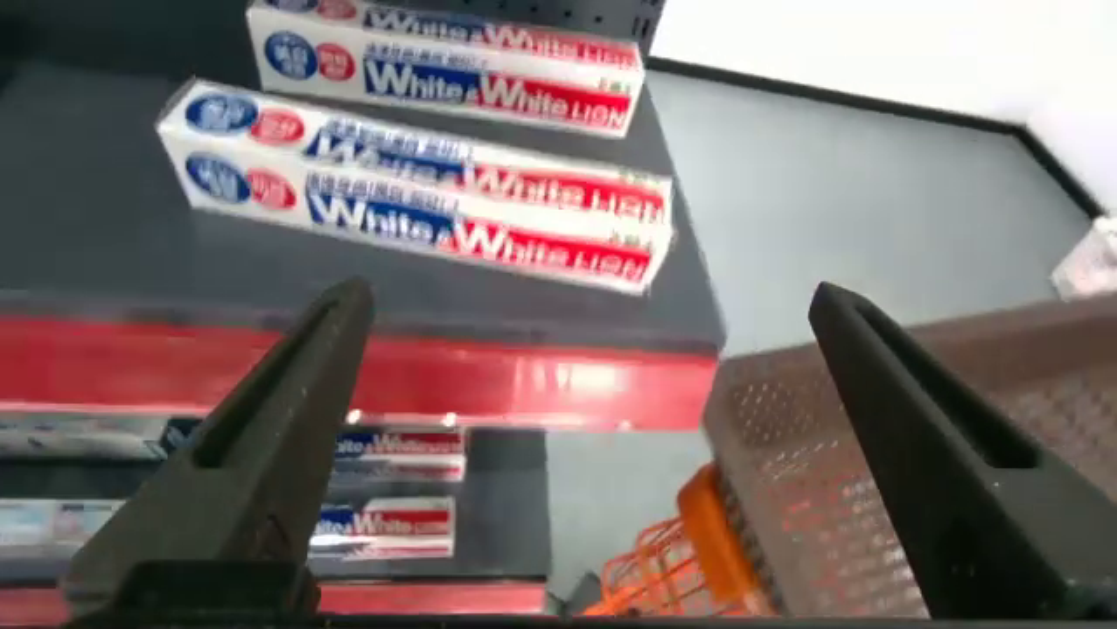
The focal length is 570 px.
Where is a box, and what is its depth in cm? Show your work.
Position in the image: (456, 63)
Opposite edges: (252, 36), (639, 89)
Size in pixels = sqrt((639 - 252)**2 + (89 - 36)**2) = 391 px
Physical size ~ 21.1 cm
Distance from the camera = focal length * physical size / size in pixels = 570 * 21.1 / 391 = 30.8 cm
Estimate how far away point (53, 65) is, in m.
0.292
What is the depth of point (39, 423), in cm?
54.1
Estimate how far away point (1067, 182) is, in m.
2.215
